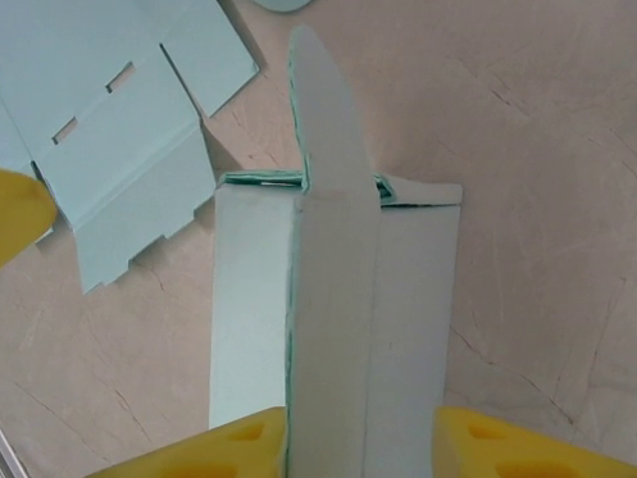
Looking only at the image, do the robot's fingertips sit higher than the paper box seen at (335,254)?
no

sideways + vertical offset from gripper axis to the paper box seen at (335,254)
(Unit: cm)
0.5 centimeters to the left; 3.5 centimeters up

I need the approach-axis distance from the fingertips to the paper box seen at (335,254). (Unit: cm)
approx. 0.5 centimeters

